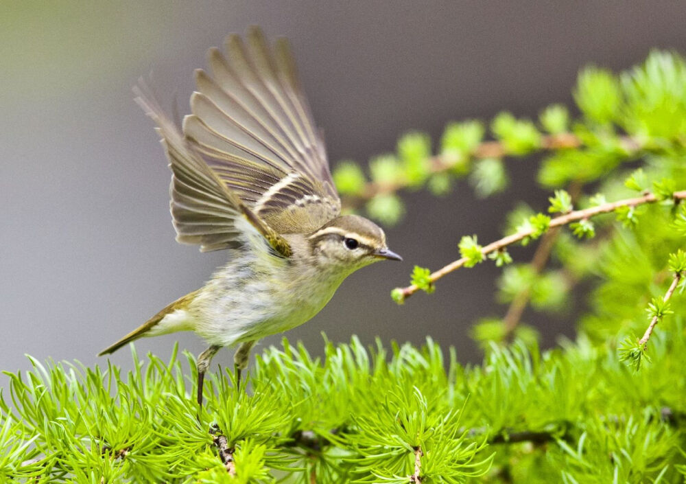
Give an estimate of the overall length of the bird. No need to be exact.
95 mm
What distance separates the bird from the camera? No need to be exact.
309 mm
